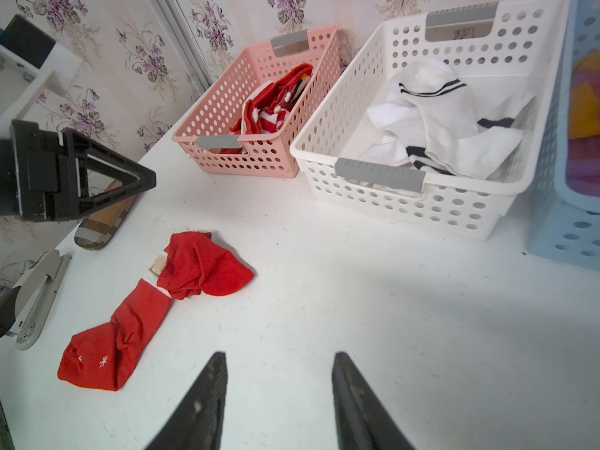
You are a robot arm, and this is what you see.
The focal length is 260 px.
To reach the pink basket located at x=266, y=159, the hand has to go left.
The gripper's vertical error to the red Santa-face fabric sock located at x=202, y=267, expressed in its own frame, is 9.7 cm down.
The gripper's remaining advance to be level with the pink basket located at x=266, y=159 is 30.6 cm.
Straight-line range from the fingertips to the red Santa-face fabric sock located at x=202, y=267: 23.2 cm.
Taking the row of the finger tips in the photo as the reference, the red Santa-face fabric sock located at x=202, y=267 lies above it.
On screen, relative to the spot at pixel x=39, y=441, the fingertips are higher.
